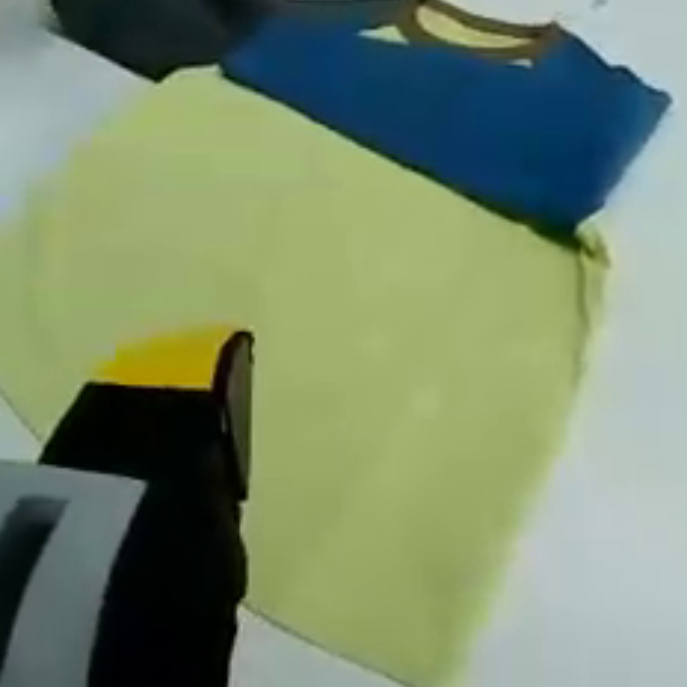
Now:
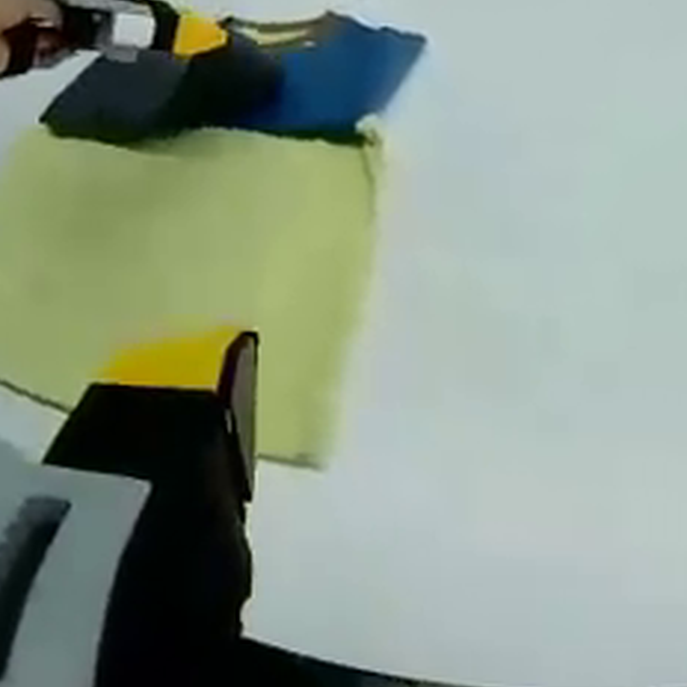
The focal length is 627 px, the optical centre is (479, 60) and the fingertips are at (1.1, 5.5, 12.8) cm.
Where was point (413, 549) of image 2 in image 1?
out of view
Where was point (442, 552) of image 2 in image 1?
out of view
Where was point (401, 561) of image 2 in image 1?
out of view
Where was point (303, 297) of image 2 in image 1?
[460, 447]
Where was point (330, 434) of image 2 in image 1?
[467, 650]
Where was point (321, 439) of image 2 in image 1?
[455, 660]
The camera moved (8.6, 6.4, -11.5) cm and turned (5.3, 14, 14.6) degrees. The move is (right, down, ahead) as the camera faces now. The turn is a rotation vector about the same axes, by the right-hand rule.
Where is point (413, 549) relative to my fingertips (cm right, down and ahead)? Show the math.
In image 1: out of view, so can't triangulate
Depth by eye ≈ 20.2 cm
Right of the camera ≈ -2.8 cm
Down from the camera ≈ 20.4 cm
Offset = (right, down, depth) − fingertips = (-2.8, 20.4, 20.2) − (1.1, 5.5, 12.8) = (-3.9, 14.9, 7.4) cm
Would closing now pinch that exact spot? no
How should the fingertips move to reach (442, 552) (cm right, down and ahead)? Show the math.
In image 1: out of view, so can't triangulate
Depth by eye ≈ 20.1 cm
Right of the camera ≈ -1.5 cm
Down from the camera ≈ 20.4 cm
Offset = (right, down, depth) − fingertips = (-1.5, 20.4, 20.1) − (1.1, 5.5, 12.8) = (-2.6, 14.9, 7.3) cm
Would closing now pinch that exact spot? no
